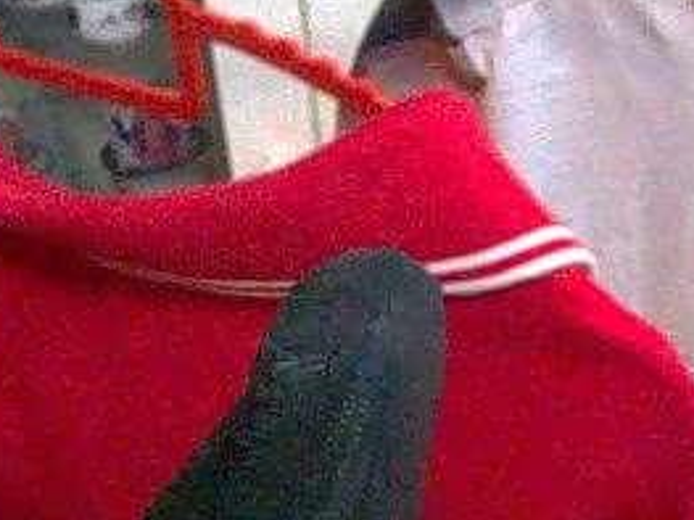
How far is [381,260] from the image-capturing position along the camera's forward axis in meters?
0.10

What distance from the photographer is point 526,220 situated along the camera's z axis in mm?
199

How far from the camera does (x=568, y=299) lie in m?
0.20

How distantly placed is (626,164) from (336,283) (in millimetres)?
280

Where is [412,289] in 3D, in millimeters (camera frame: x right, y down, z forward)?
(6, 3, 94)

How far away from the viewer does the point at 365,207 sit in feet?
0.70

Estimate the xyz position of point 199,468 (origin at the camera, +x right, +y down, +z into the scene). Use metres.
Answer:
(-0.009, 0.013, 0.072)

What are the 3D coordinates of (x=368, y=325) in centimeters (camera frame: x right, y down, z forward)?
(0.2, 0.5, 8.3)

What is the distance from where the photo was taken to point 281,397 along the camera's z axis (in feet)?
0.25

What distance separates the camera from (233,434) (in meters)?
0.07

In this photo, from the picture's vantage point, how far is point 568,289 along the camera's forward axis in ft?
0.65

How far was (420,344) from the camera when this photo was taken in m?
0.09

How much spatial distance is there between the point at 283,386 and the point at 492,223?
12.9cm

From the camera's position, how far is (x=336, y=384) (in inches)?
2.97
